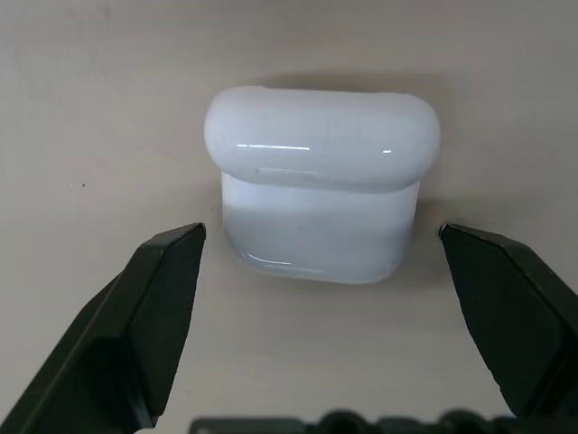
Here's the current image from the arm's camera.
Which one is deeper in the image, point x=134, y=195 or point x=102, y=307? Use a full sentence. In this photo, of point x=102, y=307 and point x=134, y=195, the more distant one is point x=134, y=195.
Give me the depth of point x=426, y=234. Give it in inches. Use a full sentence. Along the camera's viewing axis, point x=426, y=234 is 4.1 in out.
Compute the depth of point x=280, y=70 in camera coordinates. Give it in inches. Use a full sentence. Relative to the camera, point x=280, y=70 sits at a depth of 3.6 in.
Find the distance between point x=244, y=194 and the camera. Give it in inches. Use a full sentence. Point x=244, y=194 appears at a camera distance of 3.6 in.
